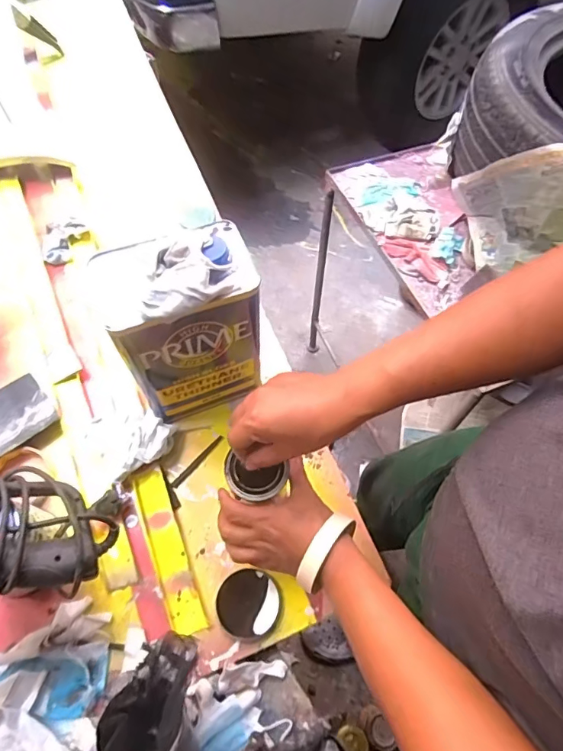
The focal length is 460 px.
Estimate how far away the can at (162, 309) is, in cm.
56.7
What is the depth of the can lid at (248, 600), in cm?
56.0
